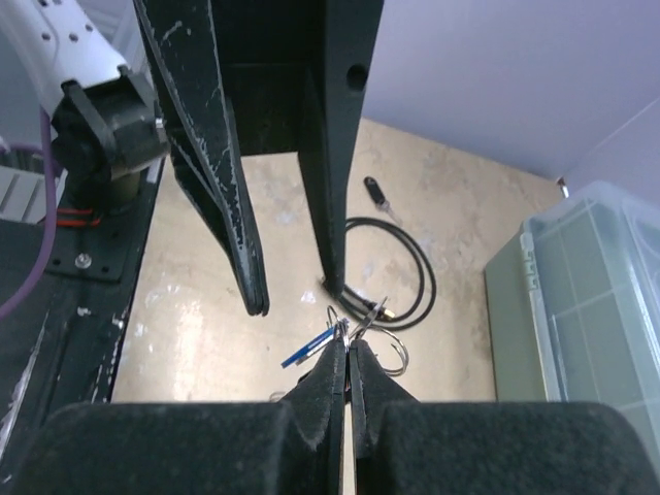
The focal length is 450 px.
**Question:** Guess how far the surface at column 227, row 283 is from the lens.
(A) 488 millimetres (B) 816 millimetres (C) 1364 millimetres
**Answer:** A

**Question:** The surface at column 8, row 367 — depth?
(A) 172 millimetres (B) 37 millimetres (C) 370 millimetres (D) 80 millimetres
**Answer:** C

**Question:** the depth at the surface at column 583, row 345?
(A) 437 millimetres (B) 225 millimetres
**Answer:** A

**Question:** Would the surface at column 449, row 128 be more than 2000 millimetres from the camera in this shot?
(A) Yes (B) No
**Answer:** B

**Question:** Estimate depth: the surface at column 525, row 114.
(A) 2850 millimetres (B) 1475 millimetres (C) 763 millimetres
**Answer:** C

